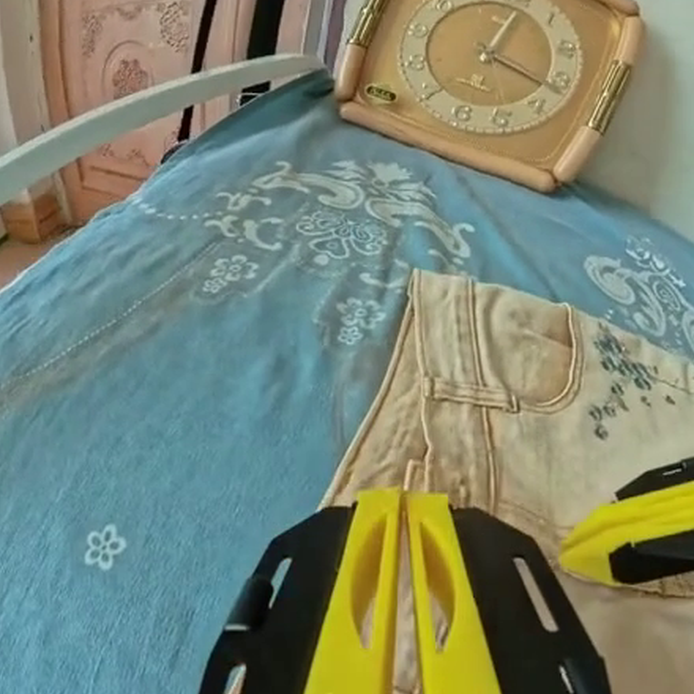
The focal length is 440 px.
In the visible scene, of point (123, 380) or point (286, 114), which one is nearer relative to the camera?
point (123, 380)

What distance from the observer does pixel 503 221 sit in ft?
1.745

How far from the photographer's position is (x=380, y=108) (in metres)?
0.689

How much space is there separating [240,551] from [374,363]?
163 millimetres

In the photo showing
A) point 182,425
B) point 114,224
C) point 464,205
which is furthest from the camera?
point 464,205

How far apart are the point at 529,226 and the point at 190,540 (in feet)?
1.695

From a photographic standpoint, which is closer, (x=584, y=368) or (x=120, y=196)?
(x=584, y=368)

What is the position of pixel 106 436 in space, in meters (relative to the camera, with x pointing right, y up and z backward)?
(-0.148, -0.044, -0.252)

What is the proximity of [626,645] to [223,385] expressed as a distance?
29.7cm

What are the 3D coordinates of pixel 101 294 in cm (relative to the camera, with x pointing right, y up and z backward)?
(-19.9, 5.5, -34.8)

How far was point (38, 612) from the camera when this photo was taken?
0.170 meters

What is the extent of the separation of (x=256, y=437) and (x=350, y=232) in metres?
0.258

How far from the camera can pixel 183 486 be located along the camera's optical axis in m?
0.233

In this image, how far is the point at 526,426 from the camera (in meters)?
0.280

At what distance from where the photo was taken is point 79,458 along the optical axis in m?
0.239

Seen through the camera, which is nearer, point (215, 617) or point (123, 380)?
point (215, 617)

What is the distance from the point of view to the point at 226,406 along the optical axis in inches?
10.93

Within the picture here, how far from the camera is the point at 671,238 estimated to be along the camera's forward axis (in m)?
0.658

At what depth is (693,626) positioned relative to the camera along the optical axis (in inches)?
7.00

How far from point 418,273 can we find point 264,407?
177mm

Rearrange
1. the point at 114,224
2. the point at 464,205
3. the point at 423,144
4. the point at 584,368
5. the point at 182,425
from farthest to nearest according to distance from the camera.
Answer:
the point at 423,144 > the point at 464,205 > the point at 114,224 > the point at 584,368 > the point at 182,425

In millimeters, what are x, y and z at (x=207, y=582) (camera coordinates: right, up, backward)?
(-73, -111, -195)

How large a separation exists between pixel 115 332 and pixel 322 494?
7.92 inches
